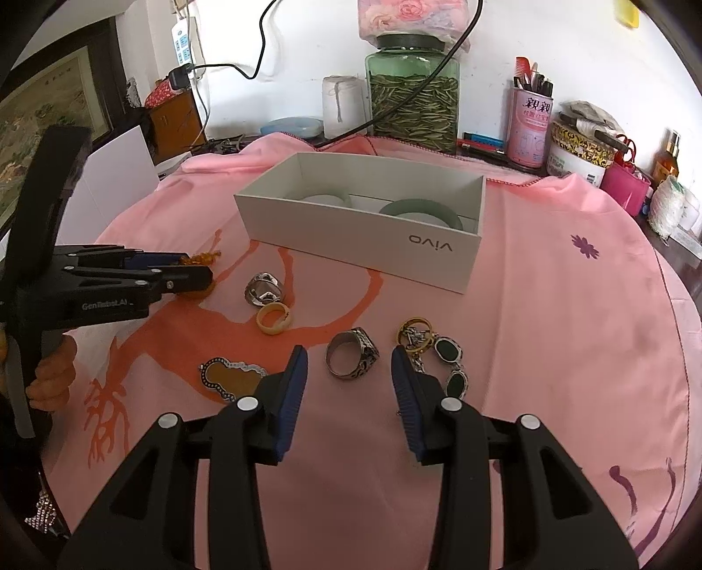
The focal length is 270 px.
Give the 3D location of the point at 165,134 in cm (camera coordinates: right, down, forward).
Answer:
(-151.3, -125.5, 157.5)

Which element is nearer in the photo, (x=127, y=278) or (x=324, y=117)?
(x=127, y=278)

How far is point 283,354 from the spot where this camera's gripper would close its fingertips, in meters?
0.043

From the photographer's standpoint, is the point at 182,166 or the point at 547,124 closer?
the point at 547,124

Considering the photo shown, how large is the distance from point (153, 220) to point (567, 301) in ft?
1.528

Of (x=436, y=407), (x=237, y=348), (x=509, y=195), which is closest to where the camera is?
(x=436, y=407)

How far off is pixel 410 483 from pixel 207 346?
14.2cm

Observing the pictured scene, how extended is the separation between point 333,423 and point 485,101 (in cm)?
46.5

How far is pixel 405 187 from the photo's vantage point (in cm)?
22.8

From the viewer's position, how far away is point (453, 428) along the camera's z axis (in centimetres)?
6.3

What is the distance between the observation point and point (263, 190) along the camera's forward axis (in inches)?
8.77

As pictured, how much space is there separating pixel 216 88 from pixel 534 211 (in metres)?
0.698

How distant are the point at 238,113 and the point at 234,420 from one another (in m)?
0.677

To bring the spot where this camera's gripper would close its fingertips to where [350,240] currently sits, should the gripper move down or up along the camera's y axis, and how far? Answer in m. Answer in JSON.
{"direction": "up", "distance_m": 0.067}

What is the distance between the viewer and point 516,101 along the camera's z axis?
253mm

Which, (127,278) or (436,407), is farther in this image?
(127,278)

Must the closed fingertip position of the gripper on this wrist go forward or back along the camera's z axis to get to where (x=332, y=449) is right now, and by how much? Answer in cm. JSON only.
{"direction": "back", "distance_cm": 1.9}

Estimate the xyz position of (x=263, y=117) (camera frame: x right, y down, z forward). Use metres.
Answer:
(-0.190, -0.380, 0.497)

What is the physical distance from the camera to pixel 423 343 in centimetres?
14.0

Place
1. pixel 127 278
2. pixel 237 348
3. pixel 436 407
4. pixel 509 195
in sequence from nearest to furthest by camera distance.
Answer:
1. pixel 436 407
2. pixel 127 278
3. pixel 237 348
4. pixel 509 195

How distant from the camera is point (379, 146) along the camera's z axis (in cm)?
29.9

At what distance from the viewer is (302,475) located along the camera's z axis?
101 mm

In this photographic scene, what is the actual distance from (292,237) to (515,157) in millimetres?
346

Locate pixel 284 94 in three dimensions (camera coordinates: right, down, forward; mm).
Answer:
(-131, -394, 439)

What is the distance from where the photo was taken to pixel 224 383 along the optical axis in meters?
0.131

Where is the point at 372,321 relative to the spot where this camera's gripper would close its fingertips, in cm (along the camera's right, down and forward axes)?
(1.3, -1.6, 2.9)

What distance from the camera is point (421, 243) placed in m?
0.152
